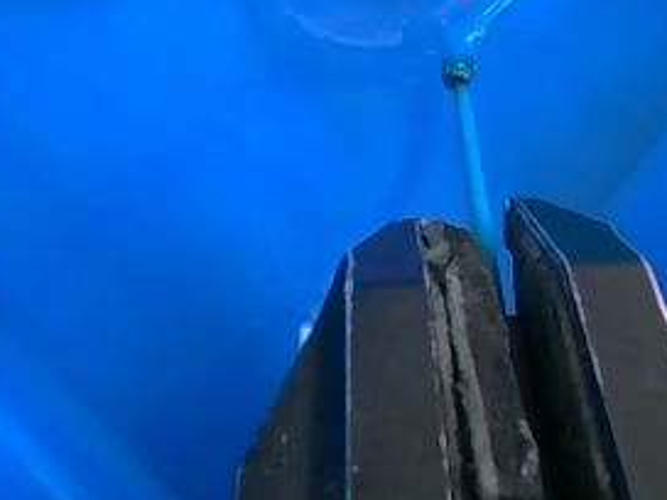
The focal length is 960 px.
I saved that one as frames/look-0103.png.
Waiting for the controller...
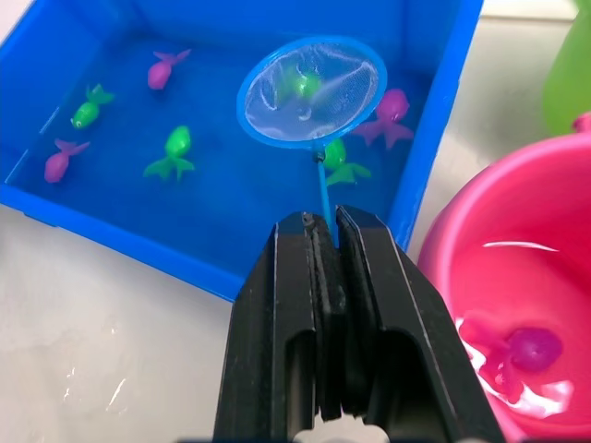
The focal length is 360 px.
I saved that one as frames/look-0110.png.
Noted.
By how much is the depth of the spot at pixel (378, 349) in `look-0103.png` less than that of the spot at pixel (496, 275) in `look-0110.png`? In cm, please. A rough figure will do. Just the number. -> 12
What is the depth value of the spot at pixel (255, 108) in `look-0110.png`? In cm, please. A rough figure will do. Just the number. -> 19
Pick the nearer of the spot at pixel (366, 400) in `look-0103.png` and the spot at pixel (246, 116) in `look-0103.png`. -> spot at pixel (366, 400) in `look-0103.png`
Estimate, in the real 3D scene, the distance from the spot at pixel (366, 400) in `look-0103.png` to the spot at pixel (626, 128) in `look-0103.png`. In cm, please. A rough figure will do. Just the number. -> 14
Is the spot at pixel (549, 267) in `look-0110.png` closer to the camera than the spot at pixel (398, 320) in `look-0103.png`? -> No.
